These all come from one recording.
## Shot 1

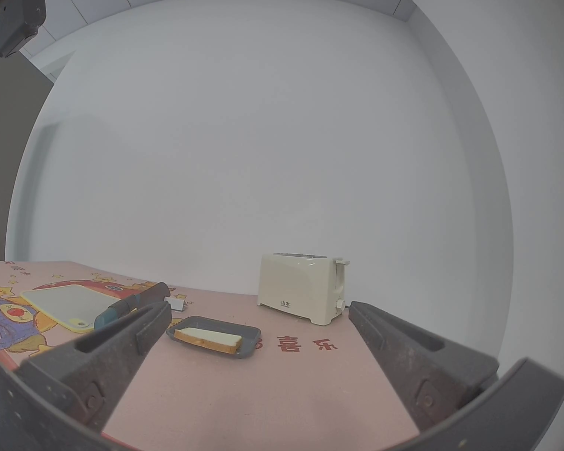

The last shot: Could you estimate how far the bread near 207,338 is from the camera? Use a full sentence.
Looking through the camera, the bread near 207,338 is about 26.7 cm away.
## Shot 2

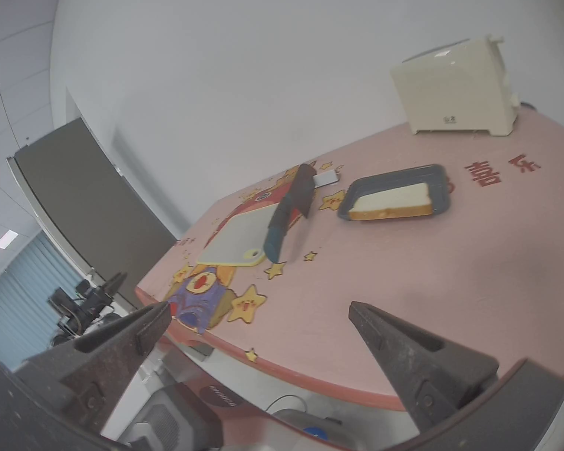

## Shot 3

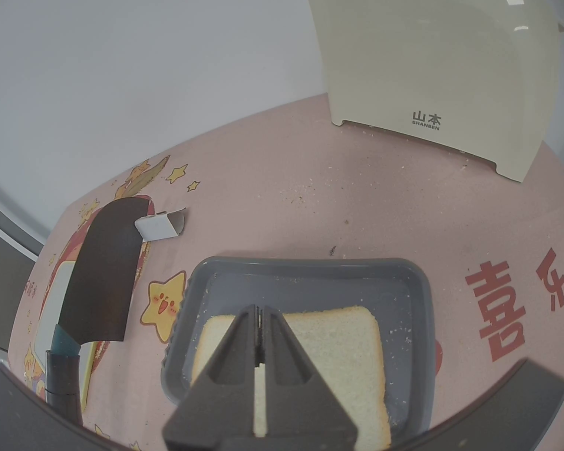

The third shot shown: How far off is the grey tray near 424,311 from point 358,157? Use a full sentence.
Taking depth into account, point 358,157 and the grey tray near 424,311 are 14.4 cm apart.
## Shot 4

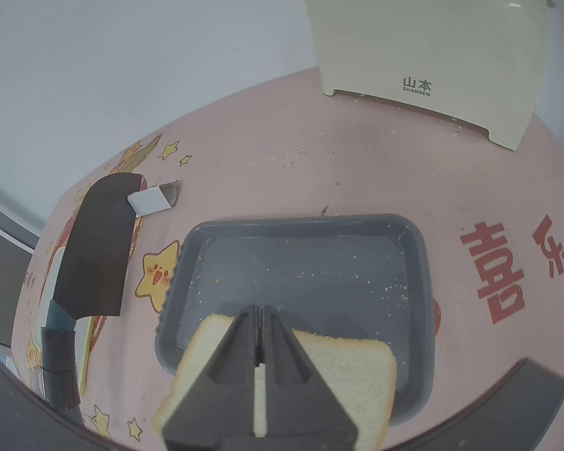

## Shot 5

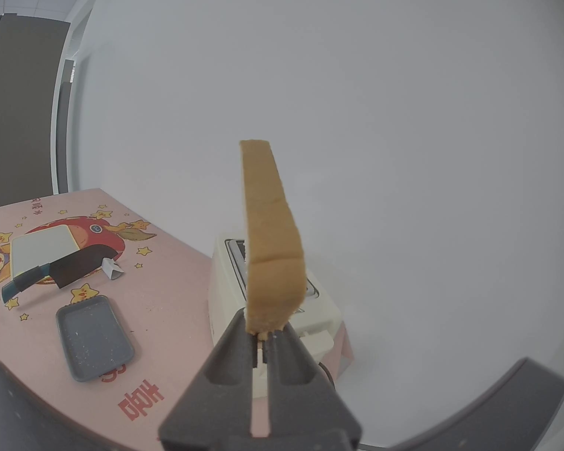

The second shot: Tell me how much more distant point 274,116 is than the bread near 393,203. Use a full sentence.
Relative to the camera, point 274,116 is deeper than the bread near 393,203 by 35.2 cm.
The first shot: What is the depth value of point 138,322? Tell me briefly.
The z-distance from the camera to point 138,322 is 6.6 cm.
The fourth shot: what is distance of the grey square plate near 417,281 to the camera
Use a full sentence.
By my estimate, the grey square plate near 417,281 is 8.9 cm from the camera.
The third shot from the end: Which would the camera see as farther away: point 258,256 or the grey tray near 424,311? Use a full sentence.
As for point 258,256 and the grey tray near 424,311, the farther away is point 258,256.
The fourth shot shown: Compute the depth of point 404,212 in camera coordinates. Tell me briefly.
The scene depth at point 404,212 is 11.7 cm.
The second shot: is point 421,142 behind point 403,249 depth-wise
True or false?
True.
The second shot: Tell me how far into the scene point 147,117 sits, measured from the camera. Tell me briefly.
The scene depth at point 147,117 is 72.5 cm.
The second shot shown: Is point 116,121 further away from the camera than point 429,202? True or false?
True.
